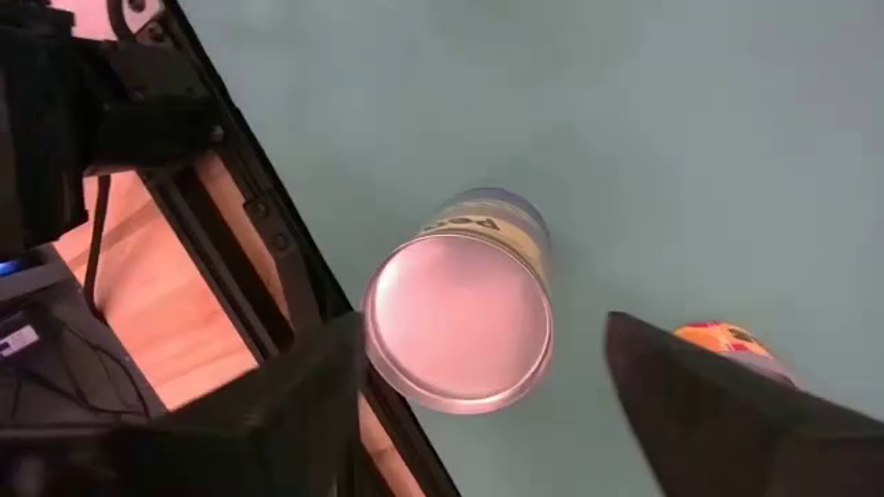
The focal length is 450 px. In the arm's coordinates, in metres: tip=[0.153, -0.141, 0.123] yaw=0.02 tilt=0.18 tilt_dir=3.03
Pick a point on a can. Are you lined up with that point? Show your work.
Can: at (456, 303)
Where the gripper would land: (500, 267)
Error right in the image ≈ -0.014 m
Error up in the image ≈ -0.015 m
Image right, in the arm's axes = (cos(yaw), sin(yaw)) = (cos(0.02), sin(0.02)) = (1.000, 0.020)
Image up, in the arm's axes = (-sin(yaw), cos(yaw)) = (-0.020, 1.000)
Move = error right * image right + error up * image up = -0.014 * (1.000, 0.020) + (-0.015) * (-0.020, 1.000) = (-0.014, -0.015) m
Goal = tip + move = (0.153, -0.141) + (-0.014, -0.015) = (0.139, -0.156) m
Length of the move = sqrt((-0.014)^2 + (-0.015)^2) = 0.021 m
Lined up (within 0.02 m)? 0.021 >= 0.02, so no
